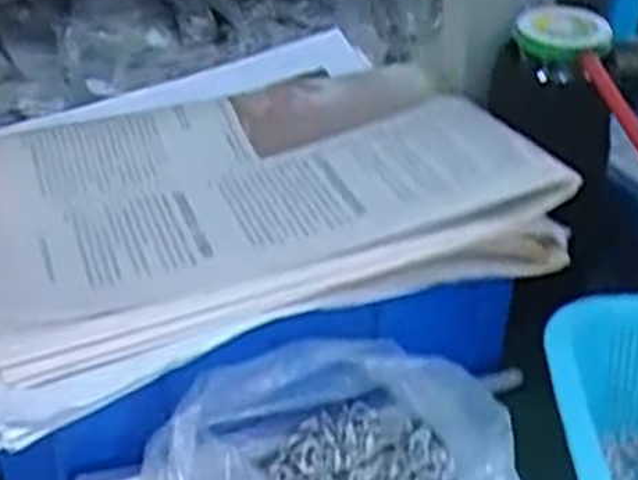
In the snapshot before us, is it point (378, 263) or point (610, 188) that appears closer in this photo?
point (378, 263)

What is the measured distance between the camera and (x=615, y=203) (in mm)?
573

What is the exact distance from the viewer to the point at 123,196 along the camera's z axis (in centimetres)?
54.8

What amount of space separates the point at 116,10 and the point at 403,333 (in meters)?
2.48

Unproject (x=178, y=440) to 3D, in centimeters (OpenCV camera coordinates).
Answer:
(-6.1, 8.7, 44.2)

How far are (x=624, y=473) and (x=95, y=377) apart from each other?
0.852ft

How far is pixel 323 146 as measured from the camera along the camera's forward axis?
553mm

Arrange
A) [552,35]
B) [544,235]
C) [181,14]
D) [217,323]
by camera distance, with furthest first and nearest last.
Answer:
[181,14] > [552,35] > [544,235] > [217,323]

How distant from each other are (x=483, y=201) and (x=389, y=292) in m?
0.06

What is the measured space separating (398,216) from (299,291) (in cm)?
5.8

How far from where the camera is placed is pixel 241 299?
0.45 metres

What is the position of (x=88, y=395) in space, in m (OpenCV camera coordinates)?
(-0.097, 0.065, 0.425)

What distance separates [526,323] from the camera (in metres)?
0.54

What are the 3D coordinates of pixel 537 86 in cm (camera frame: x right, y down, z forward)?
(11.6, -8.1, 54.3)

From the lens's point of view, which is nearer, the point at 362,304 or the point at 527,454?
the point at 362,304

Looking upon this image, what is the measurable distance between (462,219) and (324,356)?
0.09 meters

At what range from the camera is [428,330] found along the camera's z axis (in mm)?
515

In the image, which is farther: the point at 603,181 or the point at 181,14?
the point at 181,14

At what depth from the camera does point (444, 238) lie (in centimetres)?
47.5

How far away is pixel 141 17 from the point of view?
265.0 centimetres

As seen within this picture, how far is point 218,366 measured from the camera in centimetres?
44.8

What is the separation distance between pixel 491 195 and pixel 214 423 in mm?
167

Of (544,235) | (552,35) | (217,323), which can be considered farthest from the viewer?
(552,35)
